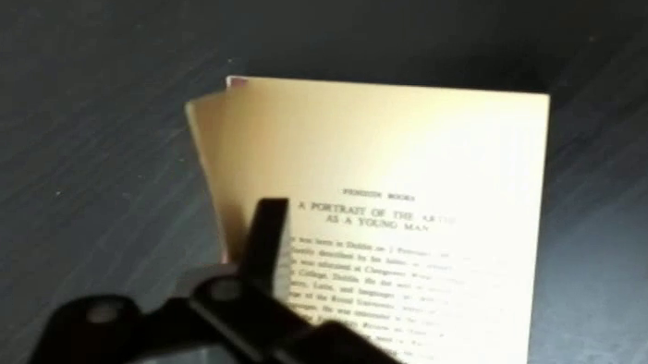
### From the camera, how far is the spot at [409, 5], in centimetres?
Close to 22.4 centimetres.

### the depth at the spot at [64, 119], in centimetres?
Roughly 25.8 centimetres from the viewpoint.

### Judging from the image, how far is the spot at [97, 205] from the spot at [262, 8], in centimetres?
Roughly 9.8 centimetres.

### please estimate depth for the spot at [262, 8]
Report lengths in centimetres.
Roughly 23.5 centimetres from the viewpoint.

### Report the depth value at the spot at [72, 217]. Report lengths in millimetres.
Its depth is about 263 millimetres.

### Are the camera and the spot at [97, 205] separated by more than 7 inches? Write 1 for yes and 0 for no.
1

